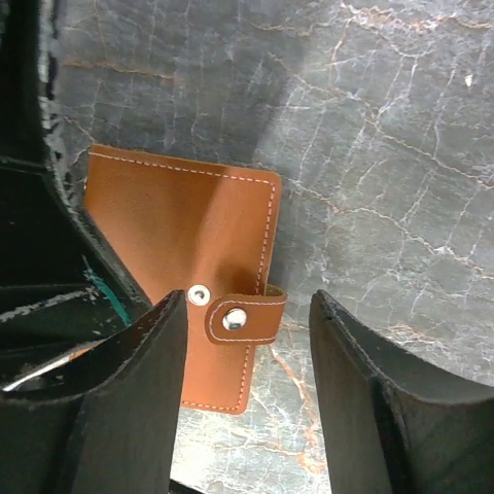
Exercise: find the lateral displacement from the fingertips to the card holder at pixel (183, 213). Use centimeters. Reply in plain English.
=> The lateral offset of the card holder from the gripper fingertips is 2.5cm left.
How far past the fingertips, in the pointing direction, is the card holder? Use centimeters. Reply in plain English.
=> Only counting the approach direction, the card holder is forward of the fingertip plane by 3.6cm.
